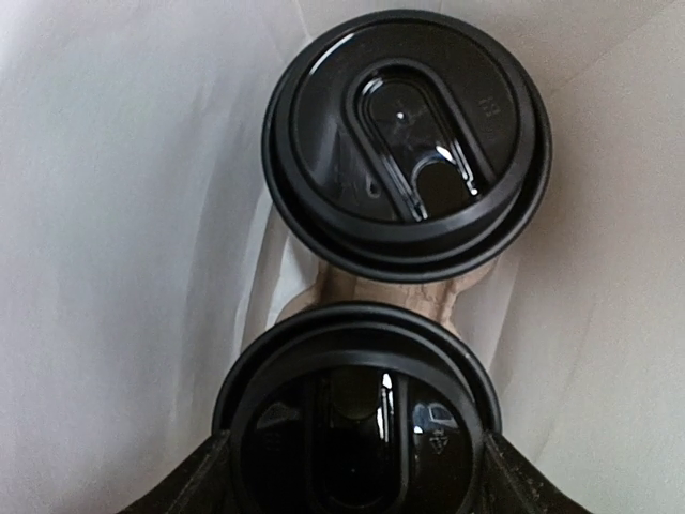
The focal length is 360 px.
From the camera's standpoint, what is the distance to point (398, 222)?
97mm

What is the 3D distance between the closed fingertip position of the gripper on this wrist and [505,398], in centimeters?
13.5

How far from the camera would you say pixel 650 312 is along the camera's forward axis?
0.513 feet

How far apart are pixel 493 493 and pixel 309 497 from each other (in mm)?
50

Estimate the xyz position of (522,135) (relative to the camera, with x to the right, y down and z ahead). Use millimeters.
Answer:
(49, -38, 91)

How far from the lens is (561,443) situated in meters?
0.17

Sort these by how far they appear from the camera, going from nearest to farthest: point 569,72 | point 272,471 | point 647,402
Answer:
point 272,471
point 647,402
point 569,72

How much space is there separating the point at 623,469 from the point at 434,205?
20.9 cm

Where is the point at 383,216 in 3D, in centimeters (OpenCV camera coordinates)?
(0.9, -1.4, 9.7)

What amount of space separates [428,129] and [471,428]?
80 millimetres

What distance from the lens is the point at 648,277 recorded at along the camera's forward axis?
15.8 centimetres

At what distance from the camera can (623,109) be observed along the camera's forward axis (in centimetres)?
16.4

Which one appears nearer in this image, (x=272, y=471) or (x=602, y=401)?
(x=272, y=471)

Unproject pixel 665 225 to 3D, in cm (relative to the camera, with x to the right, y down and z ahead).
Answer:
(18.2, -2.5, 15.4)

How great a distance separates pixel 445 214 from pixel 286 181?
46mm

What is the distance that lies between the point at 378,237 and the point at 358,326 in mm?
24

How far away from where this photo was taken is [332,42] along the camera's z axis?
0.10 m

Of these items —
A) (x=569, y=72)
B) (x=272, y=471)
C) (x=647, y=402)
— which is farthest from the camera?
(x=569, y=72)

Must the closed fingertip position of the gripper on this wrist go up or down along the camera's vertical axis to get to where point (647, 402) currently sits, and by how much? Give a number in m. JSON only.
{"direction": "down", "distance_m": 0.026}

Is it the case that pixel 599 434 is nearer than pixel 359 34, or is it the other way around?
pixel 359 34

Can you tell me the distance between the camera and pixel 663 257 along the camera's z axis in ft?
0.51

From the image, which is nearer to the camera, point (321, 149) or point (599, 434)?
point (321, 149)

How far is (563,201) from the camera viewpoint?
182 millimetres

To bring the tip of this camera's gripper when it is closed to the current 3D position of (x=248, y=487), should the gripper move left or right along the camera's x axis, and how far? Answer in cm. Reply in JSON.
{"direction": "left", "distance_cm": 2.9}

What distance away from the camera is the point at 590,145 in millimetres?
175

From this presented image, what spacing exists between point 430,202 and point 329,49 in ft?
0.18

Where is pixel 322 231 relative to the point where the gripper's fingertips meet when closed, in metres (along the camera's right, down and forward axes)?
(-0.009, -0.063, 0.009)
